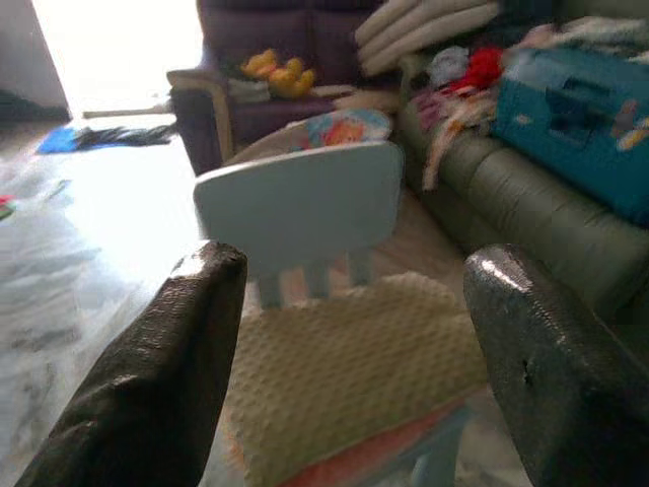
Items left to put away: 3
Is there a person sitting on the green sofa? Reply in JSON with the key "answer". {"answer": "no"}
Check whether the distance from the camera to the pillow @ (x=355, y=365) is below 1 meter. Yes
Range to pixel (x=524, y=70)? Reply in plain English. It's about 1.100 meters away.
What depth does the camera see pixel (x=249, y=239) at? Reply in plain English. It's roughly 0.635 meters from the lens.
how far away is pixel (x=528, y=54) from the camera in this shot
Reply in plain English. Somewhere near 1.090 meters.
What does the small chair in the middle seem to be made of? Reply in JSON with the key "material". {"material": "plastic"}
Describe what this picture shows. A gripper faces a small pale chair with a bumpy cloth on its seat, in a living room with a purple couch and a green sofa piled with clothes, cushions and a teal case.
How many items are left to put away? There are 3 items left to put away.
